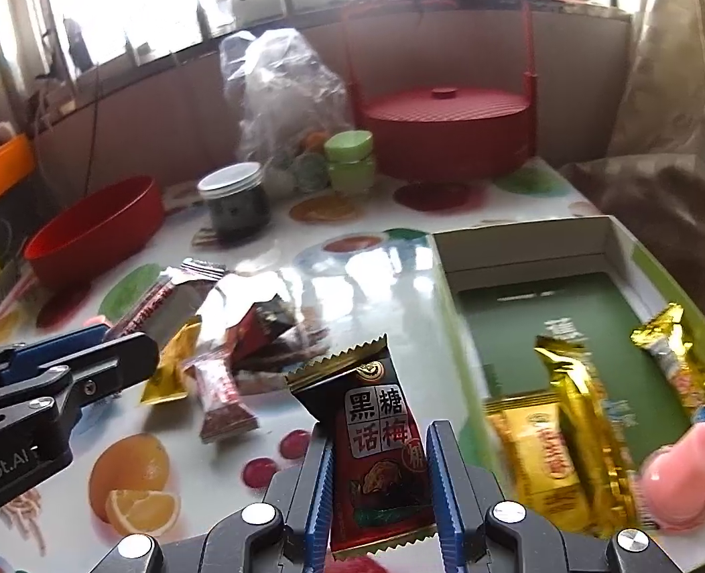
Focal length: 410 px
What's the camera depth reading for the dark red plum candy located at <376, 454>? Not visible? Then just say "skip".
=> Roughly 10.4 cm
